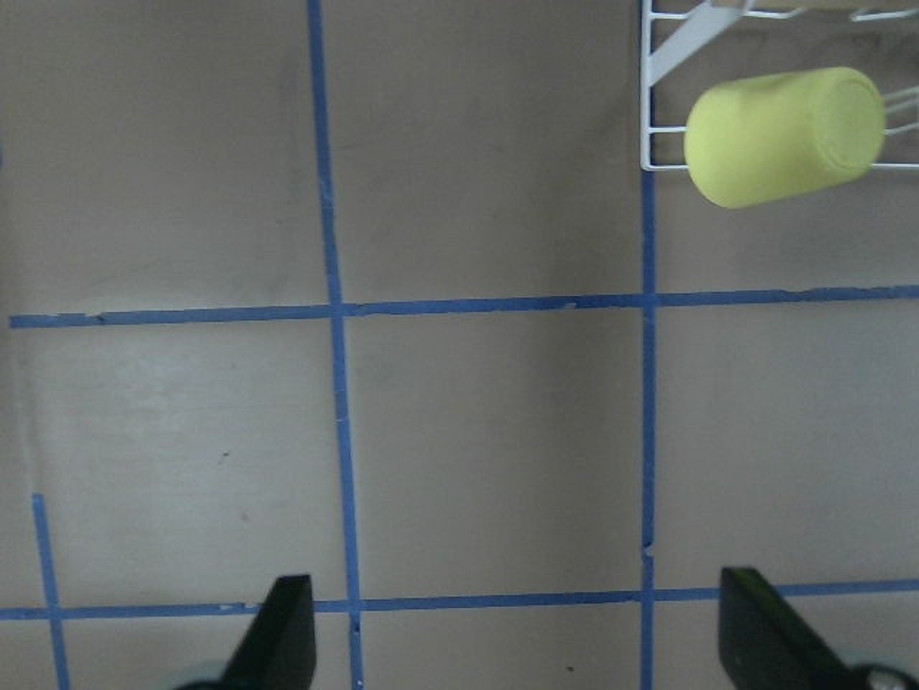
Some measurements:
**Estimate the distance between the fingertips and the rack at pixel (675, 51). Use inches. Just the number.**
15

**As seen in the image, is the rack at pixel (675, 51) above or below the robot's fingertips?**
above

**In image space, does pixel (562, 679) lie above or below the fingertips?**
below

